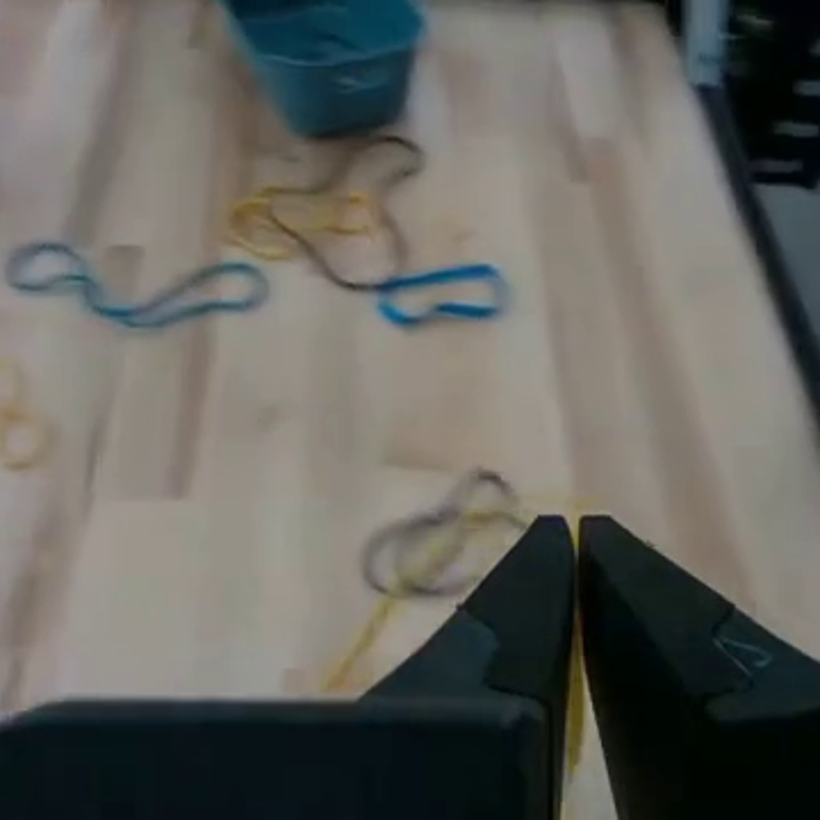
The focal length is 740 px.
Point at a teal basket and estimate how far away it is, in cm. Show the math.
Position in the image: (322, 87)
Edges: (253, 68), (411, 68)
Apparent size = 411 - 253 = 158 px
Actual size: about 9.2 cm
Distance from the camera = focal length * actual size / apparent size = 740 * 9.2 / 158 = 43.1 cm
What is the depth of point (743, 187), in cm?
49.5
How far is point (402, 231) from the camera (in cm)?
43.7
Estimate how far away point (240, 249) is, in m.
0.414
